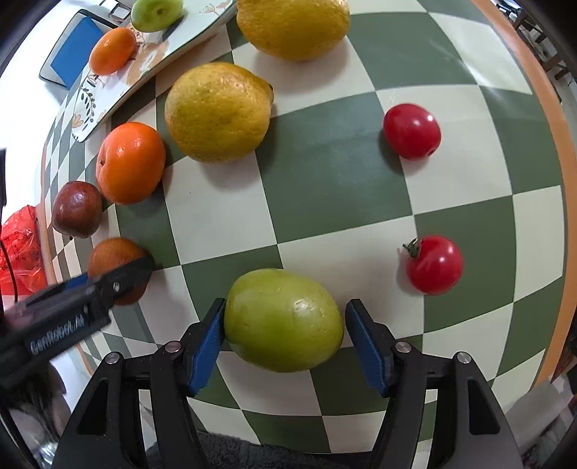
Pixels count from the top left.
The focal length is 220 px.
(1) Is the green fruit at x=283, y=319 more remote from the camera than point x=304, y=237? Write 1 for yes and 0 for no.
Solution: 0
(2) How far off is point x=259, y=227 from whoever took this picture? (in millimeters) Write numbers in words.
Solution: One hundred thirty-three millimetres
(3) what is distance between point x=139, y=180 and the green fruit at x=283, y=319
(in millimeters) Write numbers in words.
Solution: One hundred twenty-five millimetres
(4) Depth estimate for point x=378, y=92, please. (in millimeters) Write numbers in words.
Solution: Ninety-nine millimetres
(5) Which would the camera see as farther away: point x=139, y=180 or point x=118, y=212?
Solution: Point x=118, y=212
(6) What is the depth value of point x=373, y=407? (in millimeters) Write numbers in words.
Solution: One hundred thirty-two millimetres
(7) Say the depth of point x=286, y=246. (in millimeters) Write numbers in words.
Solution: One hundred thirty millimetres
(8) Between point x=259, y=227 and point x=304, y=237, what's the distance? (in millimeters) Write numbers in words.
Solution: Twenty-eight millimetres
